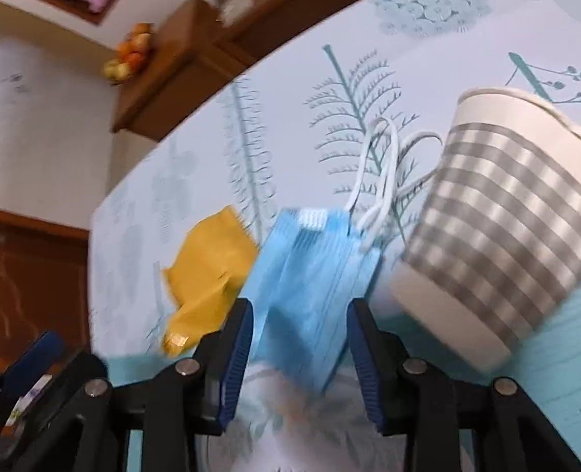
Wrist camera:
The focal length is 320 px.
How far is point (533,173) located from point (357,341) (m)? Tell me briefly.
Estimated: 0.081 m.

Point (533,173) or point (224,27): which one is farther away from the camera? Tell me briefly.
point (224,27)

Between point (100,398) and point (122,220), how far is it (m)? Tell me briefly.
The distance is about 0.310 m.

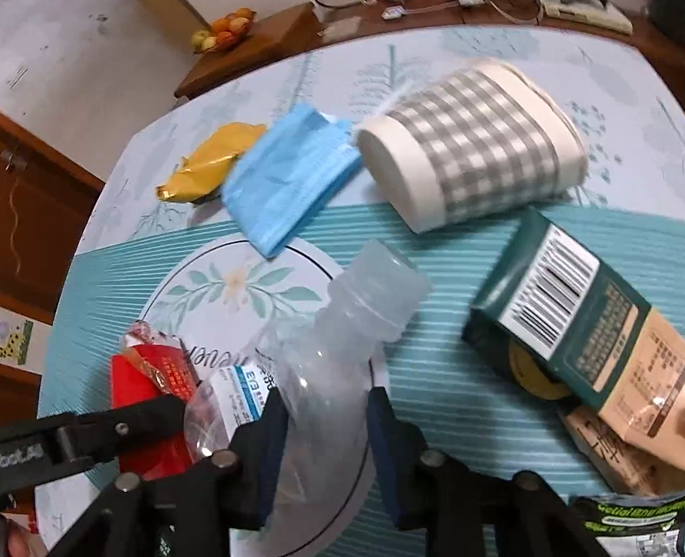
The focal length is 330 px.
How far is point (166,466) located from point (116,317) (m)? Tell me briefly.
Estimated: 0.169 m.

Point (382,323) or point (116,317): which one is farther away from the camera? Tell me briefly.
point (116,317)

Between point (453,118) and point (382,323), how far is it (m)? Tell me briefly.
The distance is about 0.086 m.

